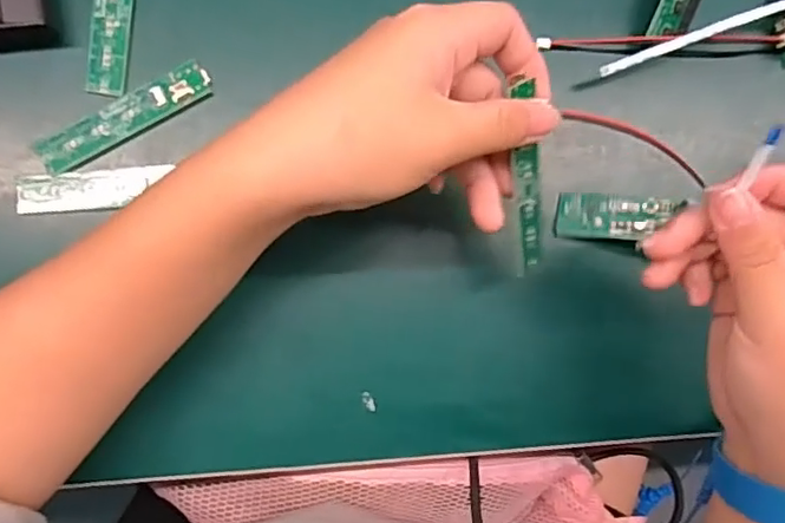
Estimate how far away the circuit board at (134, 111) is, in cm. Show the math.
Edge pixels: (40, 163), (207, 72)
Actual span ≈ 8.8 cm
Apparent span = sqrt((207 - 40)^2 + (163 - 72)^2) = 190 px
Focal length ≈ 670 px
Depth = focal length * actual span / apparent span = 670 * 8.8 / 190 = 31.0 cm
